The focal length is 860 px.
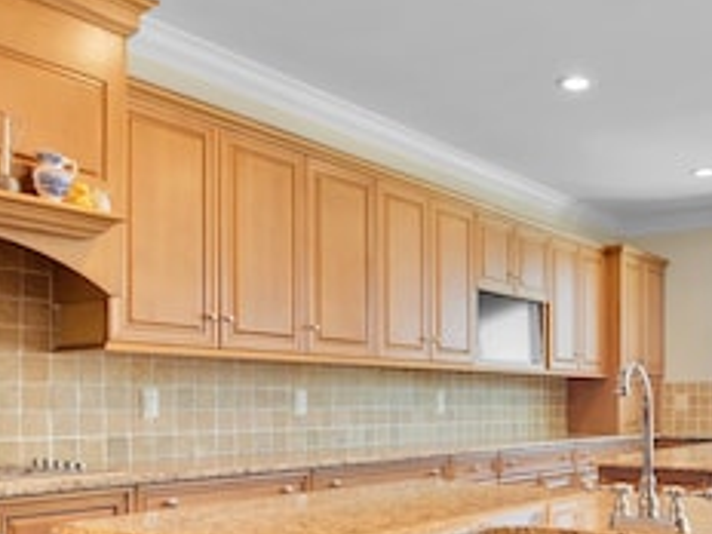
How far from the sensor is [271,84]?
399 cm

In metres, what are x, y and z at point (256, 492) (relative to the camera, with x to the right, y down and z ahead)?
(-0.35, 0.83, 3.16)

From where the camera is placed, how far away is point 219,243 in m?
3.45

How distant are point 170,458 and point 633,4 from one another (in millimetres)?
2432

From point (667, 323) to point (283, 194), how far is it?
3.51 metres

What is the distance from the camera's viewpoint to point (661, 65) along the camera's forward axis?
3.60 meters

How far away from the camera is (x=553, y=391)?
18.7ft

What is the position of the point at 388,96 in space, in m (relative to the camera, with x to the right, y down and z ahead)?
(0.18, -0.75, 4.17)

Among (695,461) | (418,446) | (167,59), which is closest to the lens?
(695,461)

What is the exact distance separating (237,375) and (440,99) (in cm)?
158

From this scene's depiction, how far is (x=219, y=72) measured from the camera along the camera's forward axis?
381cm

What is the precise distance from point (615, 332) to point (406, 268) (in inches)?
79.6

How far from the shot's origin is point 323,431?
4.14 metres

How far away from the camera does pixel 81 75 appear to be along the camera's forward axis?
2963 millimetres

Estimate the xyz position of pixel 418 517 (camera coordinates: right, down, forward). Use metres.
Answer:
(0.12, 0.48, 1.60)

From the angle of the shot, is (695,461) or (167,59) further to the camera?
(167,59)

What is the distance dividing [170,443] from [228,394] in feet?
1.15

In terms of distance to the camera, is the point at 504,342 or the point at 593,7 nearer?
the point at 593,7

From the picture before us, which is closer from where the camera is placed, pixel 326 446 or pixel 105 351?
pixel 105 351

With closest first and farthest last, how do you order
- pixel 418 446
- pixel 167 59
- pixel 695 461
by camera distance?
1. pixel 695 461
2. pixel 167 59
3. pixel 418 446

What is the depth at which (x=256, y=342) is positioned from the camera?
11.6 ft

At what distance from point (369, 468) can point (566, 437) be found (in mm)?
2584

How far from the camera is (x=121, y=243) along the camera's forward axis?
307 cm
